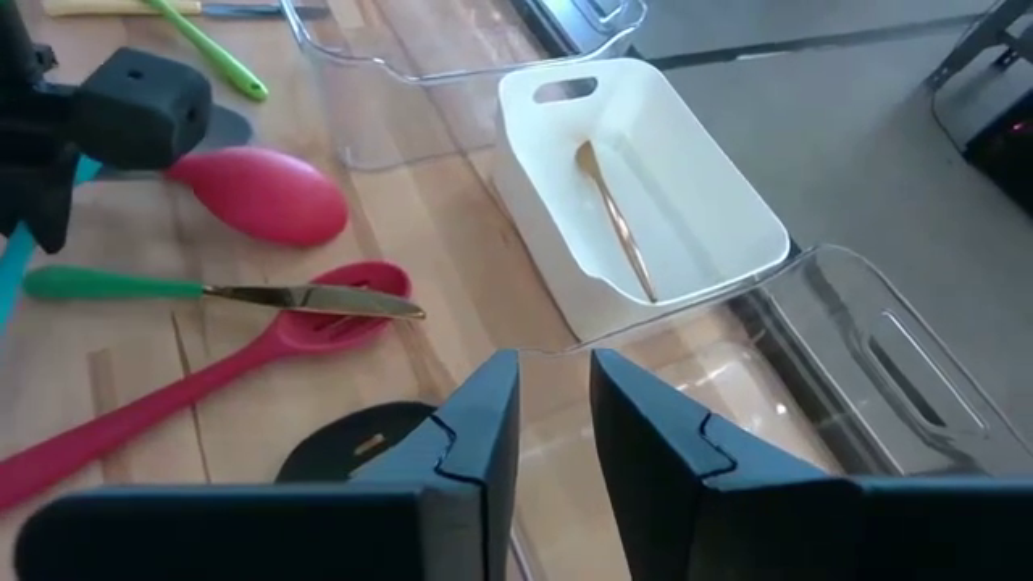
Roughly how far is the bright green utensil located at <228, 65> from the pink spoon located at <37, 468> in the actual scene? Close to 12.1 inches.
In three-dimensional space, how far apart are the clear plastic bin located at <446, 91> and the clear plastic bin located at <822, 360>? That's roughly 13.2 inches.
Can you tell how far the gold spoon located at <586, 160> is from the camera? I'd estimate 17.2 inches.
